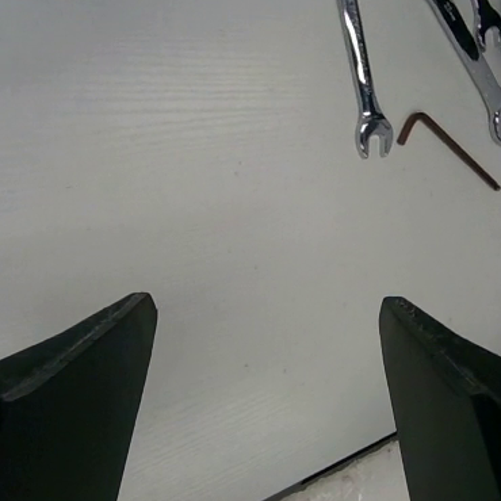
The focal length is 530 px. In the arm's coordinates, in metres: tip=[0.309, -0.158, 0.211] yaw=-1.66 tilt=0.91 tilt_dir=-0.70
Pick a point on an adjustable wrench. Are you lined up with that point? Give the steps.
Adjustable wrench: at (486, 19)
Where the gripper would land if lowered straight down: (81, 227)
Offset right in the picture ≈ 0.340 m
Offset up in the picture ≈ 0.155 m
Picture right, in the arm's axes = (cos(yaw), sin(yaw)) = (cos(-1.66), sin(-1.66)) = (-0.089, -0.996)
Picture up, in the arm's axes = (-sin(yaw), cos(yaw)) = (0.996, -0.089)
Move = offset right × picture right + offset up × picture up = 0.340 × (-0.089, -0.996) + 0.155 × (0.996, -0.089) = (0.124, -0.352) m
New position = tip + move = (0.309, -0.158) + (0.124, -0.352) = (0.433, -0.510) m
Length of the move = √(0.124² + (-0.352)²) = 0.373 m
Lined up (within 0.02 m)? 0.373 ≥ 0.02, so no
